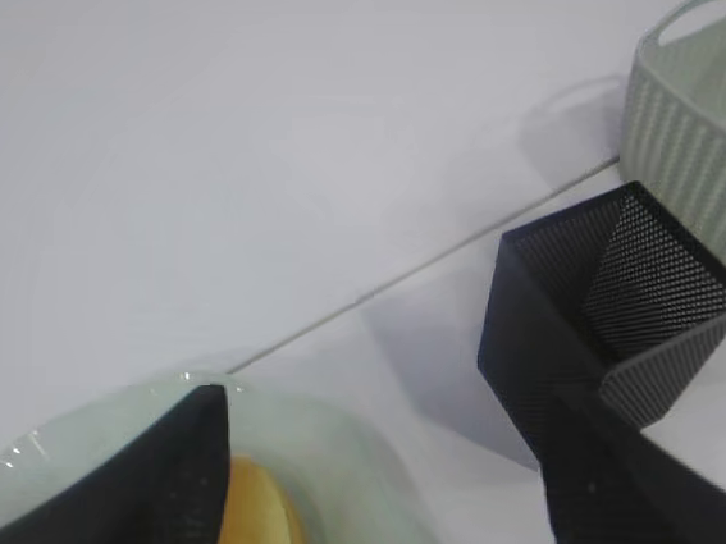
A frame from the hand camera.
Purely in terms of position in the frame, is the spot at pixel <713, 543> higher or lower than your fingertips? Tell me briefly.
The spot at pixel <713, 543> is lower in the frame.
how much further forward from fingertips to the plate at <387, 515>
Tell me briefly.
4.3 inches more.
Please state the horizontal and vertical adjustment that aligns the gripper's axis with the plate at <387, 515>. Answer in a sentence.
The offset is 0.1 inches right and 4.8 inches down.
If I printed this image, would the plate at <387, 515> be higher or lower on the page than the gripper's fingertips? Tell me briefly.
In the image, the plate at <387, 515> appears lower than the gripper's fingertips.
